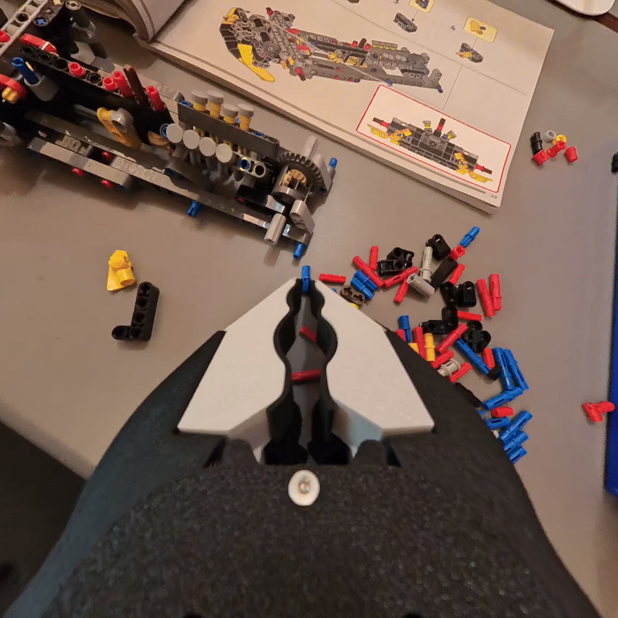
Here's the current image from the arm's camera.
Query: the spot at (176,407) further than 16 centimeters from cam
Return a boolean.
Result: false
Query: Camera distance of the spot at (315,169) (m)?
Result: Estimated at 0.144 meters.
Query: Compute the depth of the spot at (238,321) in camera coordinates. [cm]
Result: Roughly 10.2 centimeters.
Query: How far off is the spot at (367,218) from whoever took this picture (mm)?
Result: Close to 168 millimeters.
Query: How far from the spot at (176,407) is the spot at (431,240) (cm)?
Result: Roughly 16.1 centimeters in a straight line.
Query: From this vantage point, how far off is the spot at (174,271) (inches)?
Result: I'd say 5.8 inches.
